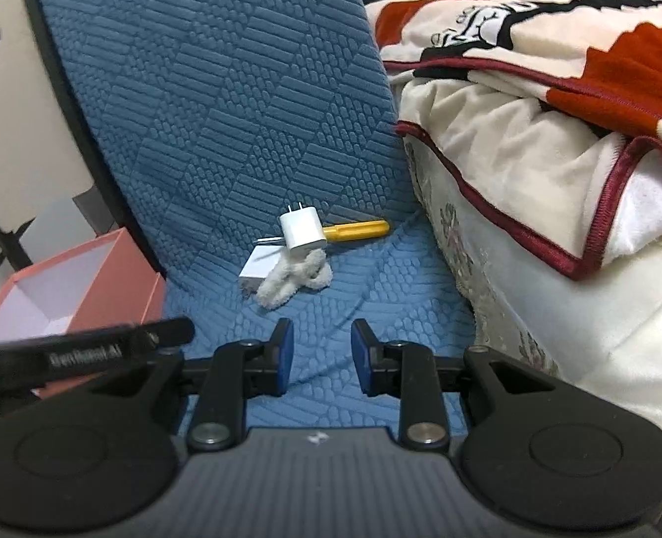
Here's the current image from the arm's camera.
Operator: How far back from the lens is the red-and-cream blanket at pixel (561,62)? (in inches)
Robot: 8.6
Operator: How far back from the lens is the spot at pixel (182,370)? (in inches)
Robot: 3.2
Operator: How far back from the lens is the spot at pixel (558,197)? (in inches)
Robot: 7.2
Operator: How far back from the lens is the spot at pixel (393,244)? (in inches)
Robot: 16.7
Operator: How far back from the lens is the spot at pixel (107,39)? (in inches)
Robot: 11.9
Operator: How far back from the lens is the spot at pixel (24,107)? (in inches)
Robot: 12.9
